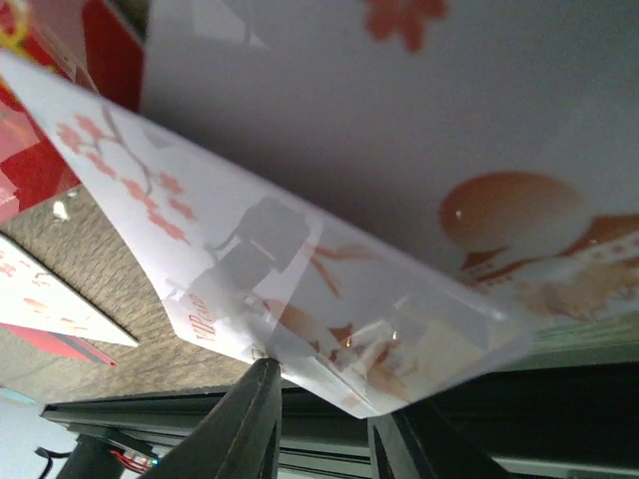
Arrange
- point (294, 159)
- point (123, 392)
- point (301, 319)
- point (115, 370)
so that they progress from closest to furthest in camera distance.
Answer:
point (294, 159), point (301, 319), point (115, 370), point (123, 392)

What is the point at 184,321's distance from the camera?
96 mm

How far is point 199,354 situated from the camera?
11.5cm

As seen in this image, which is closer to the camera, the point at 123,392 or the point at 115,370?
the point at 115,370

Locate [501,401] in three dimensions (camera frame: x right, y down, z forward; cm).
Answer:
(4.9, 4.3, 10.2)

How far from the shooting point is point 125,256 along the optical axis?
80 mm

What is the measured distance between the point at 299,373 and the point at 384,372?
29mm

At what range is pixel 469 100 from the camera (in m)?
0.03

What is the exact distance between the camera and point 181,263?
70 mm

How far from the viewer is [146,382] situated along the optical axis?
0.17 metres

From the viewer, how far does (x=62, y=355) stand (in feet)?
0.60

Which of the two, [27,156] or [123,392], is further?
[123,392]

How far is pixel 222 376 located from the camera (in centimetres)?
12.5

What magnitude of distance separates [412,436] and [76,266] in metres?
0.08

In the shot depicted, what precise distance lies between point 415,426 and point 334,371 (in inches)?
0.89

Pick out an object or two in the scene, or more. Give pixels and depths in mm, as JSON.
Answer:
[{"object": "tilted flower card", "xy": [329, 299], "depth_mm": 61}]

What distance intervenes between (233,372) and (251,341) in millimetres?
37

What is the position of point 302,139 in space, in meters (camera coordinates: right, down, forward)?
(-0.002, -0.011, 0.041)
